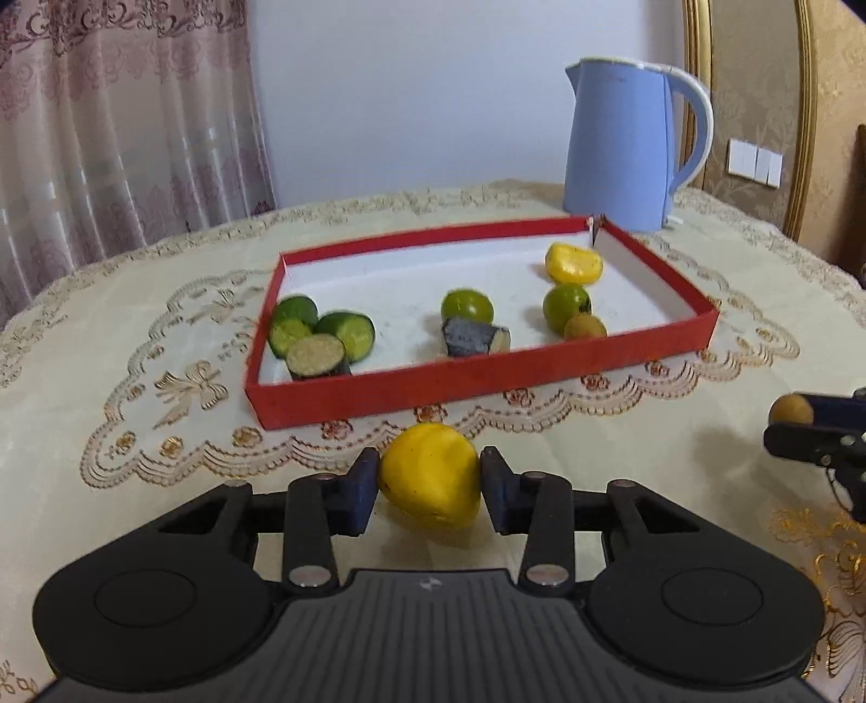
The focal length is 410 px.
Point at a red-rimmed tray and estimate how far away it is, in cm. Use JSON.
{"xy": [395, 279], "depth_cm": 34.9}
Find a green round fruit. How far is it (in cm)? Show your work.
Position in the image: (467, 303)
Edges: (442, 303), (493, 307)
Apparent size = sqrt((493 - 442)^2 + (307 - 303)^2) = 51 px
Real size: about 3.4 cm
Depth = focal length * real size / apparent size = 410 * 3.4 / 51 = 27.3 cm
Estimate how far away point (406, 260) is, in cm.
36.3
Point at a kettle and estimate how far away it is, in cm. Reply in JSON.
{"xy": [623, 177], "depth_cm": 42.8}
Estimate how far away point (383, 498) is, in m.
0.18
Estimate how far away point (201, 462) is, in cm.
19.5
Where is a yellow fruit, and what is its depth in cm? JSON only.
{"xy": [428, 469], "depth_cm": 13.1}
